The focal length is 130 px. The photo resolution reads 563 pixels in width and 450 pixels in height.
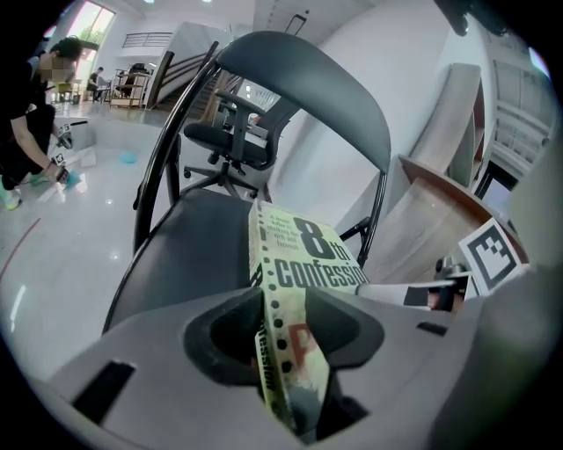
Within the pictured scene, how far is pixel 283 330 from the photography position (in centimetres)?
8.4

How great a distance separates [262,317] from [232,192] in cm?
88.9

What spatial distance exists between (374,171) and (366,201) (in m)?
0.112

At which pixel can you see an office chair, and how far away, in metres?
[237, 134], 0.523 metres

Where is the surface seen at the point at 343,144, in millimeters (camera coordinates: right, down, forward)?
(282, -372, 526)

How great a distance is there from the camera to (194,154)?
36.16 inches

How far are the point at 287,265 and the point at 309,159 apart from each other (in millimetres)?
802

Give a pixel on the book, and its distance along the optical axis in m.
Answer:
(299, 264), 0.119 m

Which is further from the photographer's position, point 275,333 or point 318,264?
point 318,264

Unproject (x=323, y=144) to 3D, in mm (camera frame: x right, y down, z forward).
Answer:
(230, -454, 662)

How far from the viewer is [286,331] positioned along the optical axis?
8.4cm

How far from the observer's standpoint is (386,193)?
38.7 cm

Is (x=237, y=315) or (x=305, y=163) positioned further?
(x=305, y=163)

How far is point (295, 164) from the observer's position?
0.914 metres

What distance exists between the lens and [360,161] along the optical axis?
0.446 m

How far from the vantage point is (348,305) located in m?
0.061

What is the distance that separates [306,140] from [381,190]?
2.480 feet

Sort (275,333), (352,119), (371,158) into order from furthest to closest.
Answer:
(371,158)
(352,119)
(275,333)

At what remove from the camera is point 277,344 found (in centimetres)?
7.5
